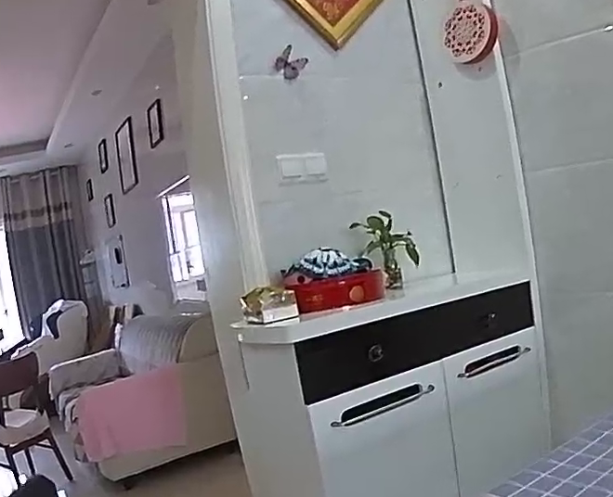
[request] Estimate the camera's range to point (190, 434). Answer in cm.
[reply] About 285.5 cm
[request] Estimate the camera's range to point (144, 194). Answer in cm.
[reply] About 400.6 cm
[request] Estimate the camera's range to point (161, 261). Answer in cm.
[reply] About 394.3 cm
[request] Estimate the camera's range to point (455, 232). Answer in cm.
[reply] About 195.8 cm
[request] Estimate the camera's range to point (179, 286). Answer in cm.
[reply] About 370.5 cm
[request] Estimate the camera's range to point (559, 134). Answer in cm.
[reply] About 158.9 cm
